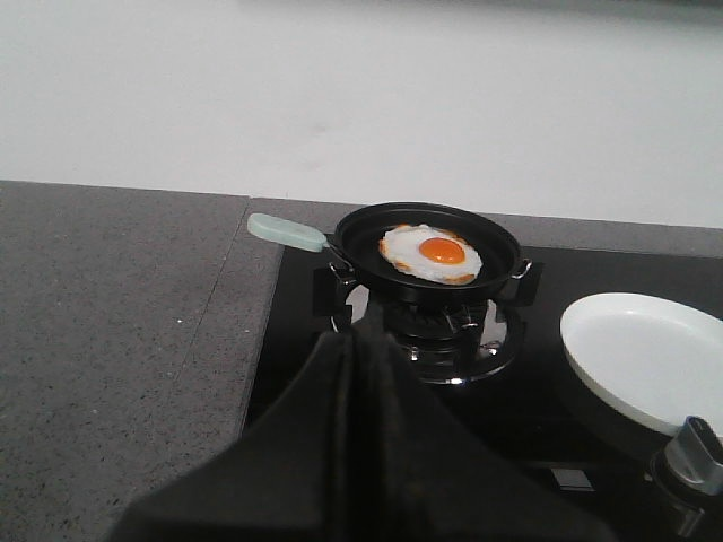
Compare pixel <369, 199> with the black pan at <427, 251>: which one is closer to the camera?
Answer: black pan at <427, 251>
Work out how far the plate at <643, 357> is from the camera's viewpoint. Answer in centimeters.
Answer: 49.5
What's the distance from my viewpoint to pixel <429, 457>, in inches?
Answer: 2.8
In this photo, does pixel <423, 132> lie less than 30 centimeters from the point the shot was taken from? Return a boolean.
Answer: false
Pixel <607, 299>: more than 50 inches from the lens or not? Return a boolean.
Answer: false
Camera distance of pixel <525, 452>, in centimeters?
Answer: 39.7
